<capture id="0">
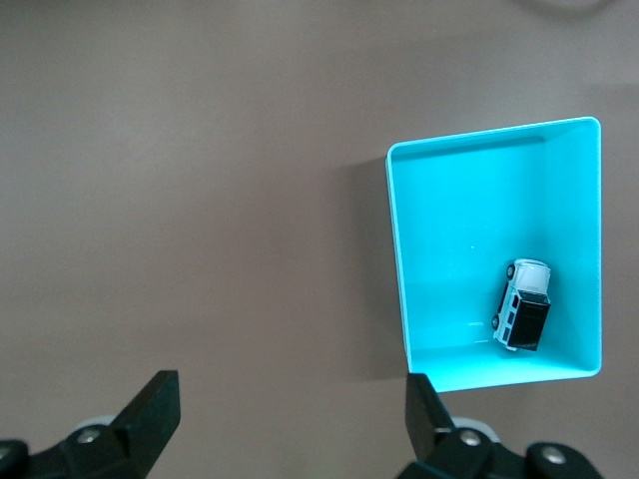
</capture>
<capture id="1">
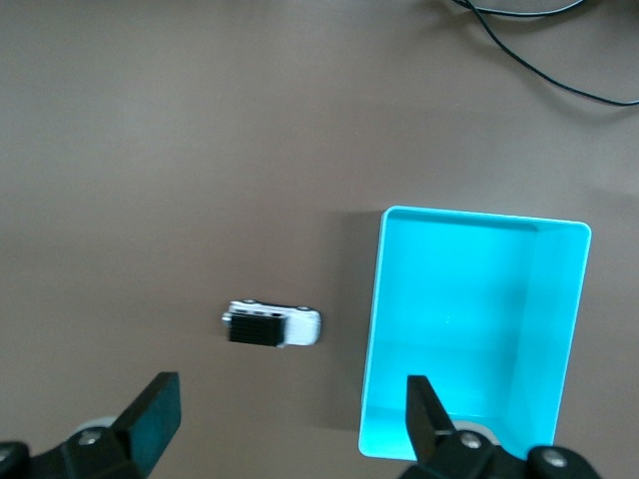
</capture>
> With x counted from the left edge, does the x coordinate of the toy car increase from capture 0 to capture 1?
no
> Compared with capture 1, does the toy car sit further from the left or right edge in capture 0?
left
